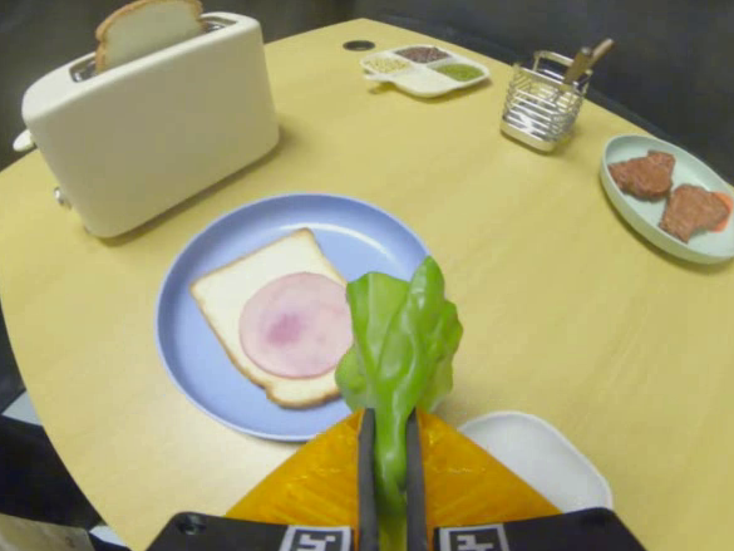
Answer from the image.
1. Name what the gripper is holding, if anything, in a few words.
A green lettuce leaf
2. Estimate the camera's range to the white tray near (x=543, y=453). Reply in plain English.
The white tray near (x=543, y=453) has a depth from the camera of 0.228 m.
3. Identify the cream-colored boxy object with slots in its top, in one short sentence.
It is a toaster.
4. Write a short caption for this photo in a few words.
Robot gripper making a sandwich
